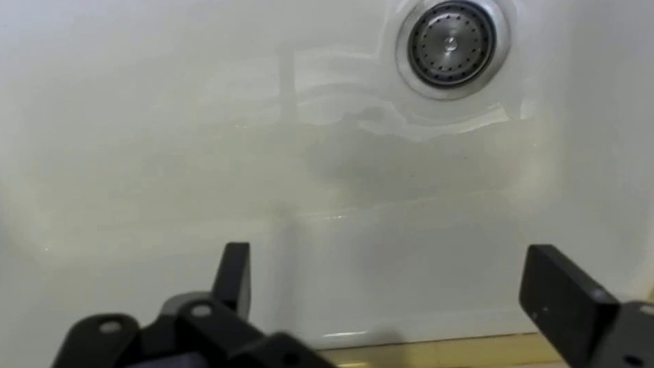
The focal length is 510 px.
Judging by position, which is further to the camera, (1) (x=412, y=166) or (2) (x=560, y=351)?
(1) (x=412, y=166)

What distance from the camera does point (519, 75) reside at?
1.845ft

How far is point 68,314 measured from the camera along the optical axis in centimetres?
53.9

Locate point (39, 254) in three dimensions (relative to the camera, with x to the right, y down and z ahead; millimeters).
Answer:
(-351, 87, 594)

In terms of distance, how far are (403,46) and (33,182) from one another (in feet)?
1.468

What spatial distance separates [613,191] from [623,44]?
0.143 meters

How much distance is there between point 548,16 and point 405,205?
9.58 inches

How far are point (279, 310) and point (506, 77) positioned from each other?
35.0 centimetres

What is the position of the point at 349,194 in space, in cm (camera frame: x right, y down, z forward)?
(2.6, 1.2, 60.5)

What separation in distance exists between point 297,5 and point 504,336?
38.8 centimetres

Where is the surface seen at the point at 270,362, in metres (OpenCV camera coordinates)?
(-0.010, 0.032, 0.088)

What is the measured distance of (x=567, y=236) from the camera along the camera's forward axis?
1.866 ft

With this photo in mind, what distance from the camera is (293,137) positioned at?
568 millimetres

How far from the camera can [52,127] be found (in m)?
0.544

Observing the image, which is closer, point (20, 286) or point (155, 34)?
point (155, 34)

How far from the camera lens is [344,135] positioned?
1.882 ft

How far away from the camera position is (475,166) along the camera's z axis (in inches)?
23.67

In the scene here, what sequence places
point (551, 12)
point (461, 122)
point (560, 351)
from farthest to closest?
1. point (461, 122)
2. point (551, 12)
3. point (560, 351)

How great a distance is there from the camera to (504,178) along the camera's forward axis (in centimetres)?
60.7

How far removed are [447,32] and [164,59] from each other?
293mm

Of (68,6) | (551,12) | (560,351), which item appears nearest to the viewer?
(560,351)

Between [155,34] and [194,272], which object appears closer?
[155,34]

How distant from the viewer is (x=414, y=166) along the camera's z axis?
0.597m
